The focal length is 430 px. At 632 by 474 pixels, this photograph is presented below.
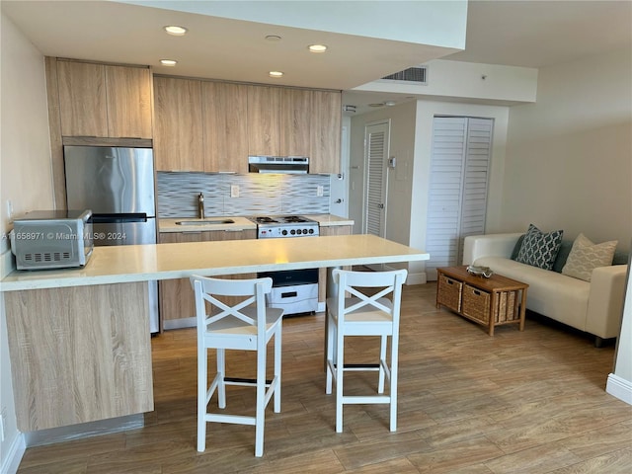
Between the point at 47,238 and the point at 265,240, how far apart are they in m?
1.34

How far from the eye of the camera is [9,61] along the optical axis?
91.6 inches

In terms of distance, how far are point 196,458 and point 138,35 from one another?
2.44 metres

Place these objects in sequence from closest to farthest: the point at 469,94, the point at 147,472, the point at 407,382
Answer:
the point at 147,472, the point at 407,382, the point at 469,94

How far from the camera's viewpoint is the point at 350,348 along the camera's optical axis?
11.7 ft

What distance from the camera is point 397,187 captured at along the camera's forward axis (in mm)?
5637

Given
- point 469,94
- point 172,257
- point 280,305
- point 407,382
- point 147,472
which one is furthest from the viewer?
point 469,94

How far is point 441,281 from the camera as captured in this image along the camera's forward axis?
179 inches

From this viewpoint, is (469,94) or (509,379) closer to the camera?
(509,379)

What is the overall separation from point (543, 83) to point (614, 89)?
3.00 ft

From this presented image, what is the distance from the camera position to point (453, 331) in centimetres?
398

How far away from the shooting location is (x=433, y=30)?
8.79ft

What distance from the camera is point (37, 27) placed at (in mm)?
2475

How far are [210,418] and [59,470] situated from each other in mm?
743

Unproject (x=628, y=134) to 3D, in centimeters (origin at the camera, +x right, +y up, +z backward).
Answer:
(299, 98, -409)

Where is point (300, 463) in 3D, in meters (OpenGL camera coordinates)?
(-0.08, -1.15, -2.17)

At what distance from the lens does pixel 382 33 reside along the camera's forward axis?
101 inches

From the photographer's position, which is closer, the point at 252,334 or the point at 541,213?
the point at 252,334

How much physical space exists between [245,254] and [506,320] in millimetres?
2677

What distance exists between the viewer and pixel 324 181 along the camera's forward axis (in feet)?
16.4

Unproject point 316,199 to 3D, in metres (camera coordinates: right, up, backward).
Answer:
(0.01, 0.43, -4.99)

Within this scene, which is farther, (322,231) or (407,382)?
(322,231)

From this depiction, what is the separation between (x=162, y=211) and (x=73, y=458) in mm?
2641
